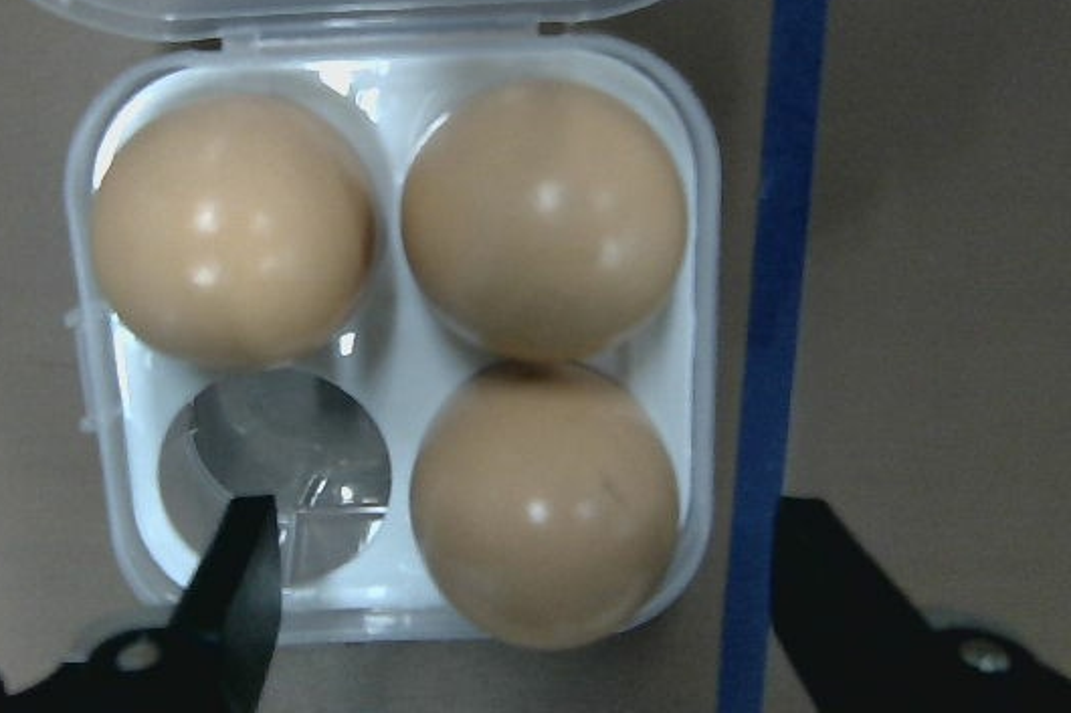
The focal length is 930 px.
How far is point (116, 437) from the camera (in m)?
0.161
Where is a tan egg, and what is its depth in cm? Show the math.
Location: (542, 198)
Opposite edges: (429, 298), (660, 139)
Size in the image = sqrt((660 - 429)^2 + (298 - 139)^2) = 280 px
Physical size: about 4.0 cm
Depth = focal length * physical size / size in the image = 930 * 4.0 / 280 = 13.3 cm
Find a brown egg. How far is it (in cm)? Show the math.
Location: (542, 481)
Opposite edges: (411, 506), (677, 506)
Size in the image = 677 - 411 = 266 px
Physical size: about 4.1 cm
Depth = focal length * physical size / size in the image = 930 * 4.1 / 266 = 14.3 cm
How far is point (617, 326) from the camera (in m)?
0.129
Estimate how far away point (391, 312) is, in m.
0.156
